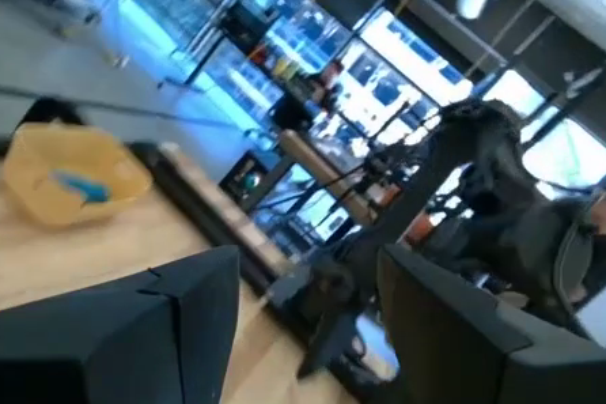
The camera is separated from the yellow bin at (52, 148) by 50 centimetres.
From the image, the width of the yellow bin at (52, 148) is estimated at 17 centimetres.
